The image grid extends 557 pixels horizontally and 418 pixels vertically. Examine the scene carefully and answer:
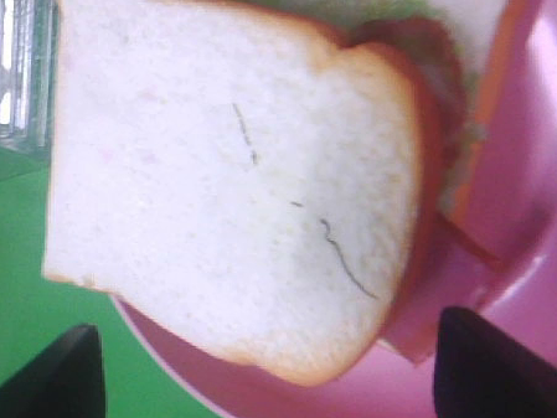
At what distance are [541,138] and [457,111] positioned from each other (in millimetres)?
31

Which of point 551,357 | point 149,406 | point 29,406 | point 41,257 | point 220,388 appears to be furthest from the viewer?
point 41,257

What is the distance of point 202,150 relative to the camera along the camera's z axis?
17.9 cm

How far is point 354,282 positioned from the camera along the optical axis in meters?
0.168

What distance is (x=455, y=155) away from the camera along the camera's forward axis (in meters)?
0.167

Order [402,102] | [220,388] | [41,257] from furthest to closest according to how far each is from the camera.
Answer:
[41,257] → [220,388] → [402,102]

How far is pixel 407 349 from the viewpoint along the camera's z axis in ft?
0.611

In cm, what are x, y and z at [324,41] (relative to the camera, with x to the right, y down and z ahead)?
(1.2, -4.4, 16.3)

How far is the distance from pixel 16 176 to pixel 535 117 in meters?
0.245

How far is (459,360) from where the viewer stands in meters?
0.108

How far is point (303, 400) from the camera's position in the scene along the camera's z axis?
0.739ft

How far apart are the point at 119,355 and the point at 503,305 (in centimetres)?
18.1

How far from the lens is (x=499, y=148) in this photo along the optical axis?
185mm

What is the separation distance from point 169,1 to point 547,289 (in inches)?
5.34

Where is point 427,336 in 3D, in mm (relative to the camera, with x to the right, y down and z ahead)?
(43, 37, 183)

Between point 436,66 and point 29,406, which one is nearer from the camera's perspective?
point 29,406

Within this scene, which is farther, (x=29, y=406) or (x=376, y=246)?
(x=376, y=246)

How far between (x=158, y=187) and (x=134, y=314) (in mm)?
74

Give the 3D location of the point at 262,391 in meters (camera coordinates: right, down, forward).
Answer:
(-0.006, 0.067, 0.231)

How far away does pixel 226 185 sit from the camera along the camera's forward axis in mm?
178

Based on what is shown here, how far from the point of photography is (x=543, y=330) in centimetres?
18.1

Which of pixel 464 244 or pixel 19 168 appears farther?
pixel 19 168

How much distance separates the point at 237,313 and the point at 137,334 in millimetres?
72
